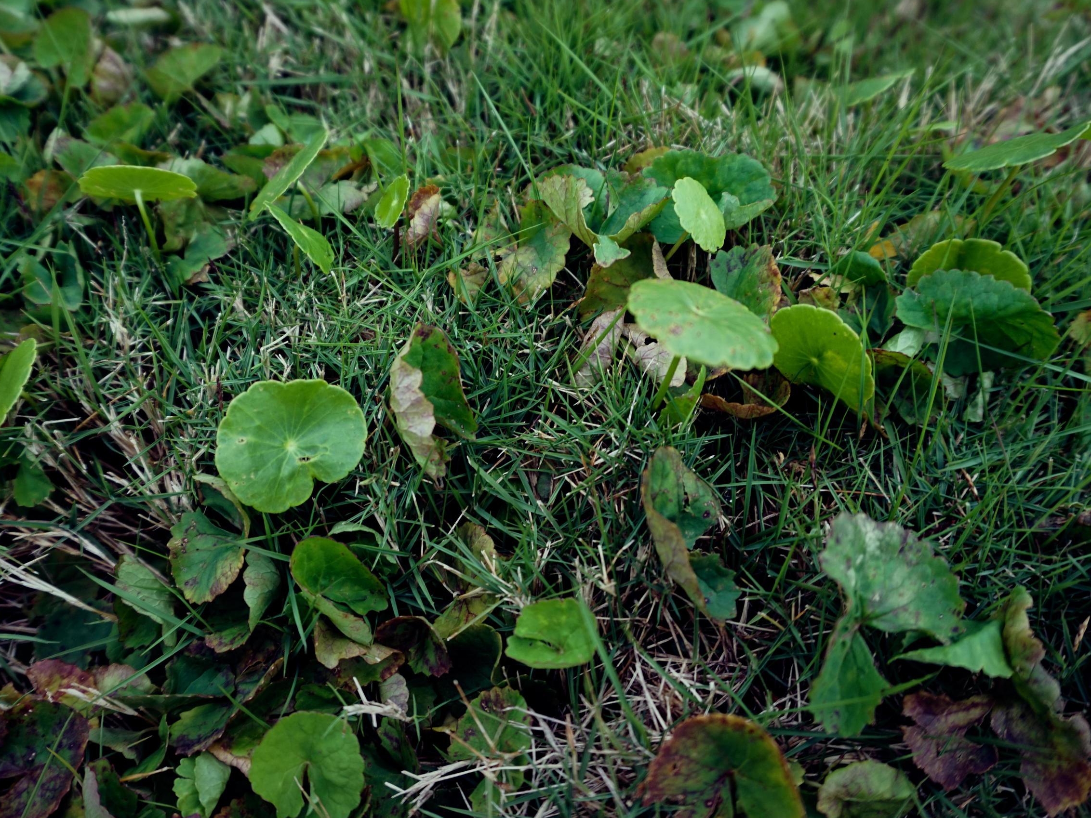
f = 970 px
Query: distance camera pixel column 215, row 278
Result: 14 inches.
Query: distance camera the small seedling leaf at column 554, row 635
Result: 11 inches.
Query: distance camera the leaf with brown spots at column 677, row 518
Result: 11 inches.
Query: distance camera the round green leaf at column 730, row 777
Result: 10 inches.
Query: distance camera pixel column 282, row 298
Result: 13 inches.
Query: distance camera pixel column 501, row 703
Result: 11 inches.
